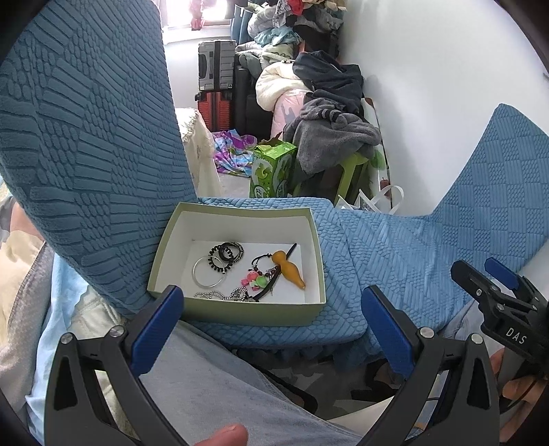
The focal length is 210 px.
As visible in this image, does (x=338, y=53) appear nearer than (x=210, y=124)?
Yes

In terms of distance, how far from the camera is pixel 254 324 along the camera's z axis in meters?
0.314

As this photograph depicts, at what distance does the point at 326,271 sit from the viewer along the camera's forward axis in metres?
0.404

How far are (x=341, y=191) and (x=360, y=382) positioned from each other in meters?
0.826

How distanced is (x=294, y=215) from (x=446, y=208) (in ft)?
1.668

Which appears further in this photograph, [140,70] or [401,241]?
[401,241]

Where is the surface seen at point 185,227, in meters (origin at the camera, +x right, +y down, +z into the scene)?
(-0.165, 0.002, 0.380)

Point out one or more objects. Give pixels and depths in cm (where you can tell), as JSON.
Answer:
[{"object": "green carton", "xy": [271, 168], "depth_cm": 82.5}, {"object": "silver bangle", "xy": [193, 273]}, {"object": "blue chair seat", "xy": [377, 247], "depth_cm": 45.8}, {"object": "coloured bead charm", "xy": [257, 280], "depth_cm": 37.1}, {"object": "silver chain", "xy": [213, 295]}, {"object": "orange gourd pendant", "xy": [290, 269], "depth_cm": 37.8}]

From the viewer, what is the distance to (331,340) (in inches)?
12.34

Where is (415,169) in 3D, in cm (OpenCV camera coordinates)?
(61.0, -24.1, 71.9)

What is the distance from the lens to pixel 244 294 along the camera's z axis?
0.356 m

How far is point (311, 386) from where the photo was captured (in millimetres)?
646

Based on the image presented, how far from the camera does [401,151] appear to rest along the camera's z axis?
780 mm

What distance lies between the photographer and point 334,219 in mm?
493

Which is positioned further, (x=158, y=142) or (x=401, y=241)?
(x=401, y=241)

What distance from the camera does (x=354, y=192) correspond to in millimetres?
865

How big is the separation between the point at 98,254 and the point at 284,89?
1.113 metres

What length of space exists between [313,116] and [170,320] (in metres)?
0.847
